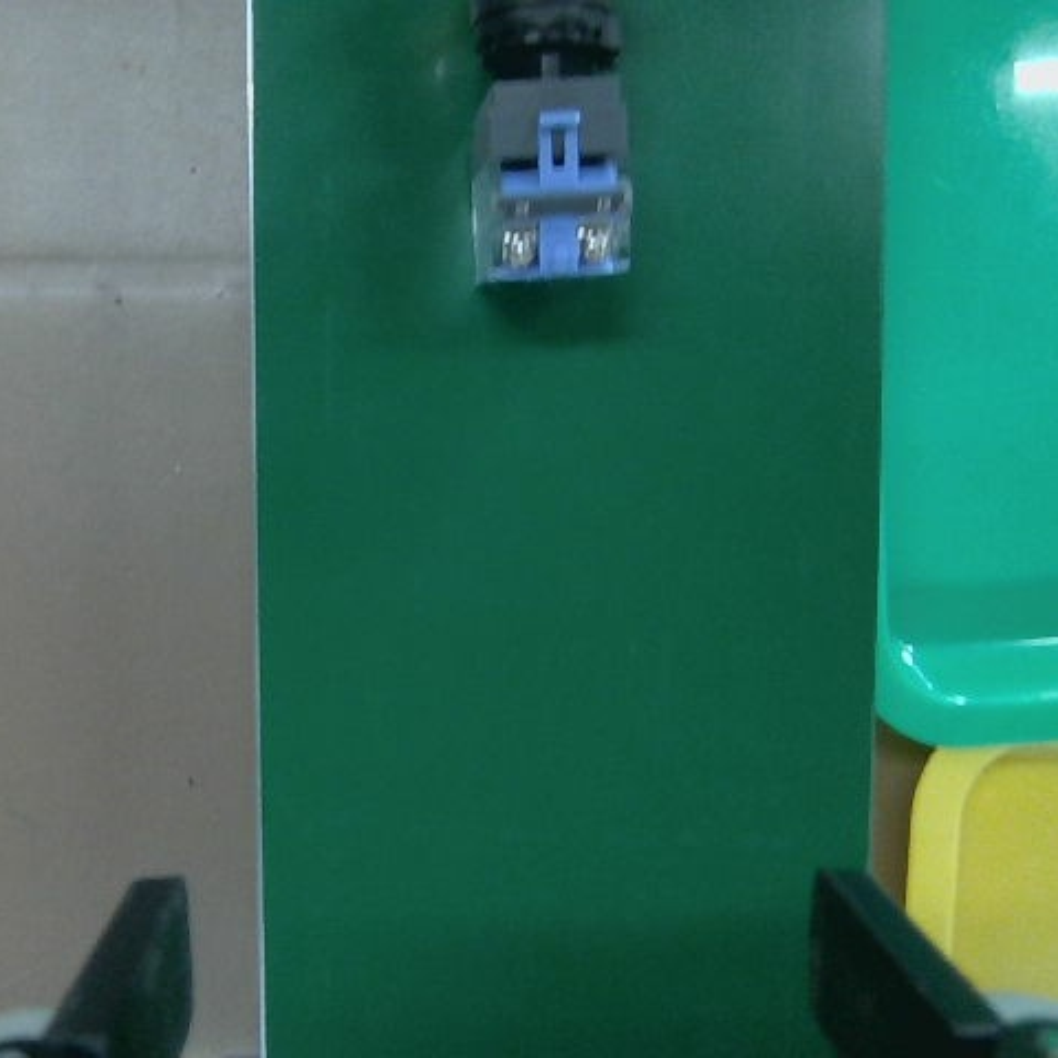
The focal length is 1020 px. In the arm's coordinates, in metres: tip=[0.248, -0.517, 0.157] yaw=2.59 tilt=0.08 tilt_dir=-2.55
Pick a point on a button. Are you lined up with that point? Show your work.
Button: at (549, 190)
Where the gripper would land: (459, 770)
Error right in the picture ≈ 0.019 m
Error up in the picture ≈ 0.131 m
Picture right, in the arm's axes = (cos(yaw), sin(yaw)) = (cos(2.59), sin(2.59)) = (-0.852, 0.524)
Picture up, in the arm's axes = (-sin(yaw), cos(yaw)) = (-0.524, -0.852)
Move = error right * picture right + error up * picture up = 0.019 * (-0.852, 0.524) + 0.131 * (-0.524, -0.852) = (-0.085, -0.102) m
Goal = tip + move = (0.248, -0.517) + (-0.085, -0.102) = (0.163, -0.619) m
Distance to move = sqrt((-0.085)^2 + (-0.102)^2) = 0.133 m
Lined up (within 0.02 m)? 0.133 >= 0.02, so no
